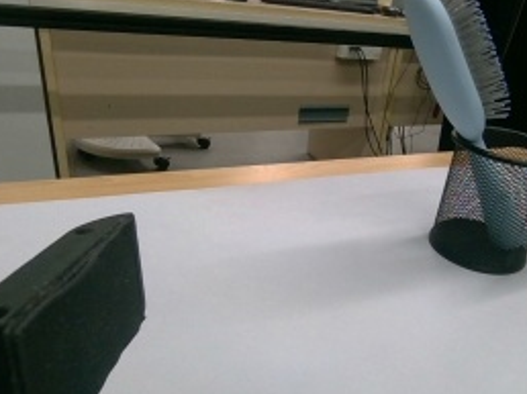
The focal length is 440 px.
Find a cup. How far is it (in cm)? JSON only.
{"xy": [501, 180], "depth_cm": 32.2}
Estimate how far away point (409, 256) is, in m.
0.367
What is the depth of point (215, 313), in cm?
27.9
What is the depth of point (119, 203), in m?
0.393
